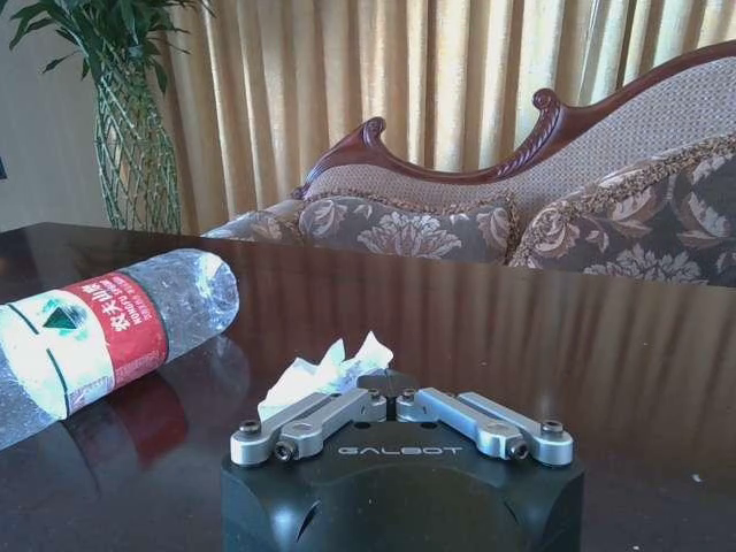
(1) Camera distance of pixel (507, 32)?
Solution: 181cm
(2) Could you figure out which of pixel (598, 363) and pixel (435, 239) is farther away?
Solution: Pixel (435, 239)
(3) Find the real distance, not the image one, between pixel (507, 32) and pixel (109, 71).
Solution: 157cm
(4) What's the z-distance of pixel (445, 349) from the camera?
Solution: 28cm
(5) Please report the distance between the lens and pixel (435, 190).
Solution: 153cm
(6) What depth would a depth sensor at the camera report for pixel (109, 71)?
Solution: 171cm
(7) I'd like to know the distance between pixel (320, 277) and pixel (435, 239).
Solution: 100cm
